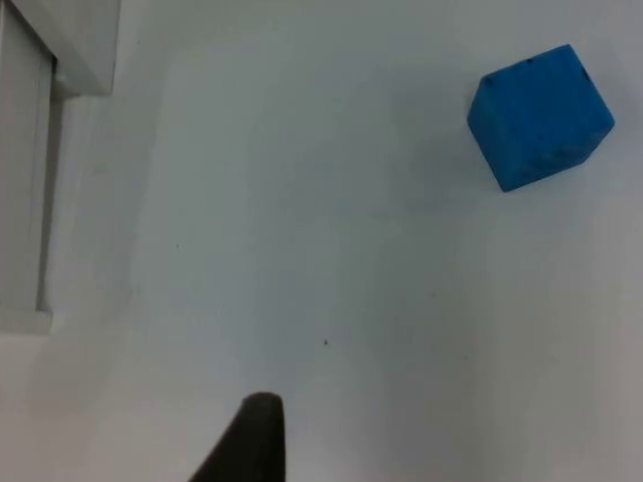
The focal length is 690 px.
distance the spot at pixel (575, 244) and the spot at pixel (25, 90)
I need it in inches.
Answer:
11.9 inches
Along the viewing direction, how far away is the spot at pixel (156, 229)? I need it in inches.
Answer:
15.6 inches
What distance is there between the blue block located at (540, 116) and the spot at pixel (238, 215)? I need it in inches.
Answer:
6.7 inches
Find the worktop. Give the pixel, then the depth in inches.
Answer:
(348, 246), 15.2 inches
